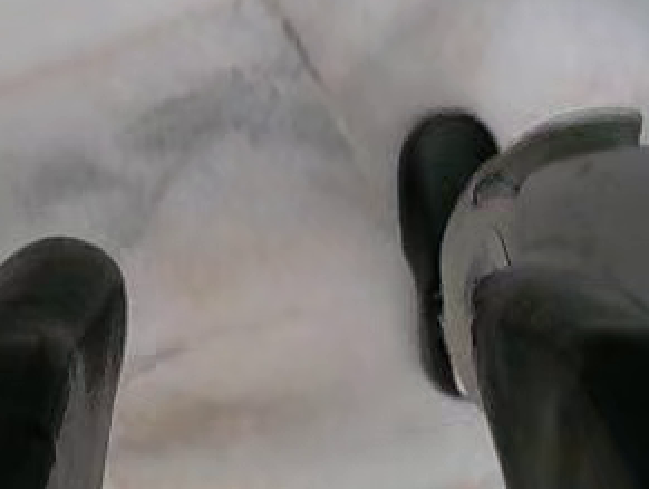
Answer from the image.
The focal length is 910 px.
What's the distance between the point at (558, 101) and the point at (315, 391) (mm)? 257 mm.
Tell me the distance from the viewpoint to the point at (170, 54). Report lengths in mm. 611 mm.
What depth does the camera see the point at (302, 409) at (mm)? 657 mm.
